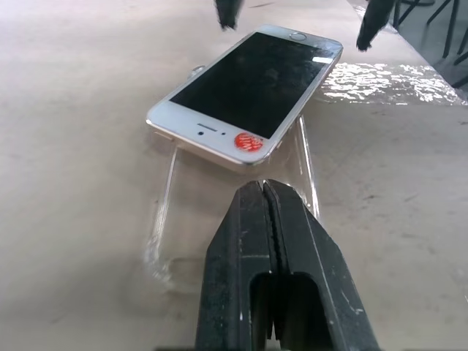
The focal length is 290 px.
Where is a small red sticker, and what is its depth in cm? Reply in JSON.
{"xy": [247, 142], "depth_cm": 11.1}
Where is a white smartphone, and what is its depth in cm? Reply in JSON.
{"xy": [231, 113], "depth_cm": 12.4}
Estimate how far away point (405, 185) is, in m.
0.12
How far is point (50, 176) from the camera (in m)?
0.12
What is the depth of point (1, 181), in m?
0.12
